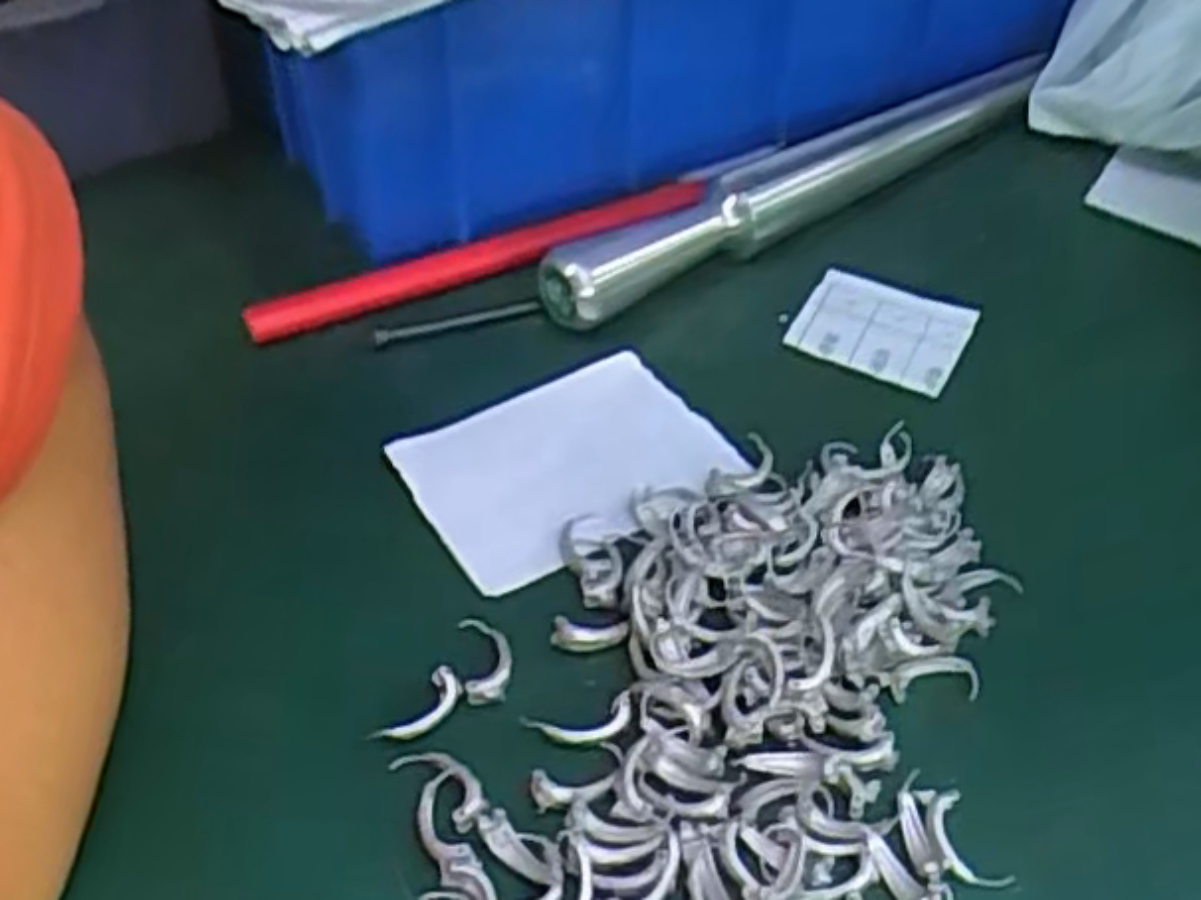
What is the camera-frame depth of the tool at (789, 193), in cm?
37.6
